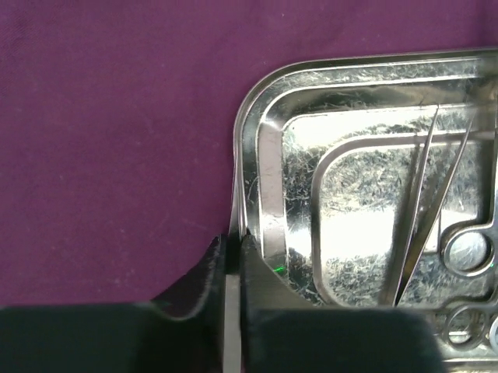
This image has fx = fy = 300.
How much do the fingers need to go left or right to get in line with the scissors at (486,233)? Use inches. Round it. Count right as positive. +5
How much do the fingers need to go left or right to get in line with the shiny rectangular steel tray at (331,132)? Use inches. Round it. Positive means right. +2
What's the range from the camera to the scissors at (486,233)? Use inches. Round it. 6
